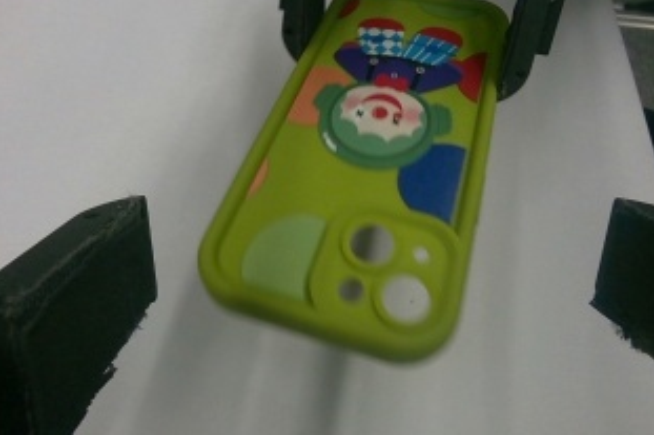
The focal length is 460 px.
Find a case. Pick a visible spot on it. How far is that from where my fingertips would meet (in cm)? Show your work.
Where the fingertips would meet: at (373, 213), depth ≈ 11.4 cm
Case: at (362, 192), depth ≈ 14.1 cm
Forward = object depth − fingertip depth = 14.1 − 11.4 = 2.7 cm
Right of the fingertips ≈ -0.1 cm
Down from the fingertips ≈ -0.5 cm
Total distance = √(forward² + right² + down²) = √(2.7² + (-0.1)² + (-0.5)²) = 2.7 cm
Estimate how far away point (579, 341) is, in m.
0.203
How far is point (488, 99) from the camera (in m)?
0.160
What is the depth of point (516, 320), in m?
0.207
